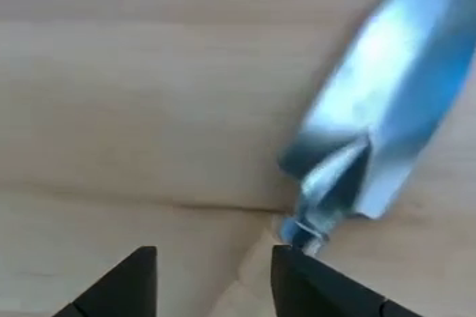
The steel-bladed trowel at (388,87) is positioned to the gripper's right.
